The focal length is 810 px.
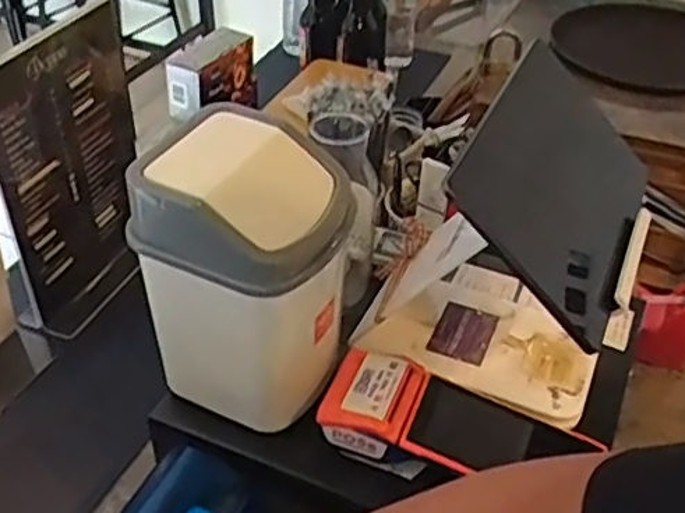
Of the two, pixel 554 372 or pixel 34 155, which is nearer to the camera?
pixel 554 372

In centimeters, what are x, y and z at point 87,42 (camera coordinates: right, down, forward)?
(-26.2, -22.0, 82.6)

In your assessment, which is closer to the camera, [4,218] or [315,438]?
[315,438]

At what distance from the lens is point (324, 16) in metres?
1.174

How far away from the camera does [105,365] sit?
93.3cm

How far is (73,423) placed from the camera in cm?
93.8

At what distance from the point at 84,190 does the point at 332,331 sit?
0.390m

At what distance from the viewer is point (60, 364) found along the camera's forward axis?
36.25 inches

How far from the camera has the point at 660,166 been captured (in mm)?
1094

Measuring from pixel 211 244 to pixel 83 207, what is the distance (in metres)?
0.404

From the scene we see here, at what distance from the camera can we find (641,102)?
1.291 meters

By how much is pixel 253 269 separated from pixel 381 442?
17.6 cm

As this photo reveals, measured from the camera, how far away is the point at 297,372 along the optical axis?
24.48 inches

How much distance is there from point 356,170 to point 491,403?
223 mm

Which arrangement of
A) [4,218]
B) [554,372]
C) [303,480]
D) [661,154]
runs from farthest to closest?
[661,154]
[4,218]
[554,372]
[303,480]

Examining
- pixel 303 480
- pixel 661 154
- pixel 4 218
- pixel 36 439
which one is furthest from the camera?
pixel 661 154

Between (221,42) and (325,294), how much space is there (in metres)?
0.529

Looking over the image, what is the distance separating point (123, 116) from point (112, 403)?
13.11 inches

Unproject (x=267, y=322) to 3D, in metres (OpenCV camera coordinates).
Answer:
(-0.056, 0.049, 0.595)

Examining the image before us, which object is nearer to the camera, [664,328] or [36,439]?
[664,328]

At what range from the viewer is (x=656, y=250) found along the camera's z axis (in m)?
0.978

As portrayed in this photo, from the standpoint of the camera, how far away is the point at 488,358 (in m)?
0.698

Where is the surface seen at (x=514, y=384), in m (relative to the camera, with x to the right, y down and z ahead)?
(0.144, 0.107, 0.679)
